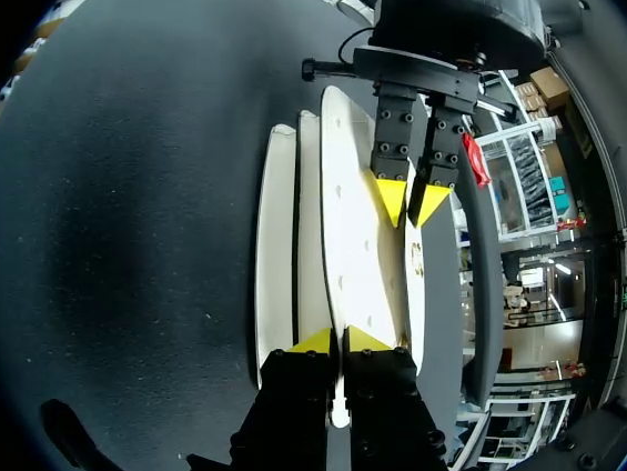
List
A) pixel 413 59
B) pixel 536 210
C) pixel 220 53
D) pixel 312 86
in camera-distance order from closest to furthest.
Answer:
pixel 413 59, pixel 220 53, pixel 312 86, pixel 536 210

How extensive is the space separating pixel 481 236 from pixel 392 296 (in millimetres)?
918

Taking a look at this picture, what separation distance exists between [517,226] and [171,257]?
3.00 m

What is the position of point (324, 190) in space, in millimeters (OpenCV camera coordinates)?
(5, -21, 111)

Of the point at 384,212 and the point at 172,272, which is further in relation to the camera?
the point at 384,212

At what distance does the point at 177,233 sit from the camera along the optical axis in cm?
11.9

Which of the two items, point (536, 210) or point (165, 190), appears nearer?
point (165, 190)

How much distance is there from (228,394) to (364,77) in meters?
0.21

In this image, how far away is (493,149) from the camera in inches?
88.89

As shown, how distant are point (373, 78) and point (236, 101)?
0.10 meters

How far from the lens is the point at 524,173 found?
1741 mm

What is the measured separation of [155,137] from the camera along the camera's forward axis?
0.374 feet

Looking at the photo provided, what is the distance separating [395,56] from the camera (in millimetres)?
104

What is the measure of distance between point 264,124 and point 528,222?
108.49 inches

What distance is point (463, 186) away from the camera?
2.825 ft

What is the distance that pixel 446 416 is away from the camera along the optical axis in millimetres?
327

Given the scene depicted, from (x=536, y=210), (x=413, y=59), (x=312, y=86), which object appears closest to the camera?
(x=413, y=59)

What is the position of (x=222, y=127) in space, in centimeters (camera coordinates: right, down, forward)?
(-6.6, -7.7, 14.7)

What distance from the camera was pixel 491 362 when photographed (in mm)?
739

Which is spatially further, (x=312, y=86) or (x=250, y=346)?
(x=312, y=86)

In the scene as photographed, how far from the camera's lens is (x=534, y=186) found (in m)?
1.65

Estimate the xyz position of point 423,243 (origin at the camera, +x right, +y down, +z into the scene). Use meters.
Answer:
(0.162, 0.012, 0.321)

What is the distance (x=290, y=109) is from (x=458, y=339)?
1.663 ft
